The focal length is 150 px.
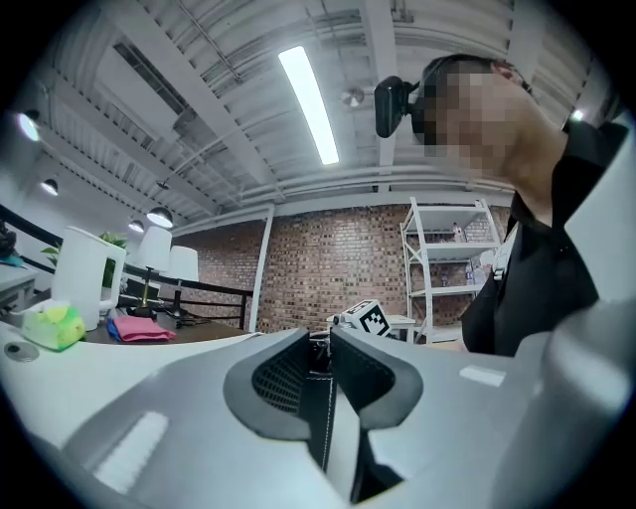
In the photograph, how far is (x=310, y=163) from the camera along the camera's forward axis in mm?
2272

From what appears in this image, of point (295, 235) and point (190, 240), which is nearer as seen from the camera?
point (295, 235)

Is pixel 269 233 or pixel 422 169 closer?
pixel 422 169

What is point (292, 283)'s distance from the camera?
225.7cm

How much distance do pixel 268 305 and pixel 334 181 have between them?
7.360 feet

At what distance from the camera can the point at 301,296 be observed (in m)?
2.15

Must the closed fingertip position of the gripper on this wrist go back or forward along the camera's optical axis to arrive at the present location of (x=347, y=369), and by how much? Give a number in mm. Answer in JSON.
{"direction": "back", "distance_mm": 31}

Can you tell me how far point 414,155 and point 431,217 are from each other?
1258mm

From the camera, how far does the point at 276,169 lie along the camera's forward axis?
2.41 meters

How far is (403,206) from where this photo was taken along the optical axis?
7.254 feet

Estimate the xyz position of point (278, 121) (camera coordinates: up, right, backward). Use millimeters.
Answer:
(1796, -529, -1611)

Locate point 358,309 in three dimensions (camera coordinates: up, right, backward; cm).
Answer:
(-10.9, 7.9, -27.7)

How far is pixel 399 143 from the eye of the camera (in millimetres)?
1745

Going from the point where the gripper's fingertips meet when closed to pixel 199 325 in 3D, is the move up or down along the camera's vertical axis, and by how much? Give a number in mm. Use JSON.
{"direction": "down", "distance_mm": 273}

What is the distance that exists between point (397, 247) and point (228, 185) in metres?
3.19

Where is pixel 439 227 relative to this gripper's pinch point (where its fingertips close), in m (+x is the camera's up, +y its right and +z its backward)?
(0.400, 1.567, -1.503)

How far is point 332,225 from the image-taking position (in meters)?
2.41

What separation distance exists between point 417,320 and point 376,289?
694mm

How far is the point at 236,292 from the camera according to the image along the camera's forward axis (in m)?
2.04

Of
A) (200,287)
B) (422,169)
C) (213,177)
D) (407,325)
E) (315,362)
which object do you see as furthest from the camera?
(213,177)

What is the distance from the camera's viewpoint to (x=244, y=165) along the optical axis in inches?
78.42

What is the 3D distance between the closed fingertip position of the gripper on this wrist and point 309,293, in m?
2.10

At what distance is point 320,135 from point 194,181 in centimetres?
302.8

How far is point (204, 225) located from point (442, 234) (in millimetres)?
5137

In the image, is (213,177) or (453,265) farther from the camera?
(213,177)

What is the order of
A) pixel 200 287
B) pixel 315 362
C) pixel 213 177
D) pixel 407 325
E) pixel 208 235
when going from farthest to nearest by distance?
pixel 208 235, pixel 213 177, pixel 200 287, pixel 407 325, pixel 315 362

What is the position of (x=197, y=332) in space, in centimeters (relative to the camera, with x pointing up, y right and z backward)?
(-30.2, -46.1, -44.4)
